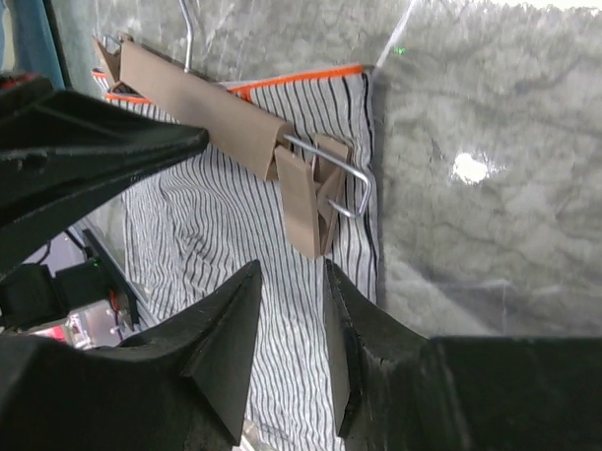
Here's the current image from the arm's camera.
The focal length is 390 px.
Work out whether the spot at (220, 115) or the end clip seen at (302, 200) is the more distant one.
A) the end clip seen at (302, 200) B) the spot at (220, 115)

B

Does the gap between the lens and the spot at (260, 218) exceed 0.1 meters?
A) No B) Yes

B

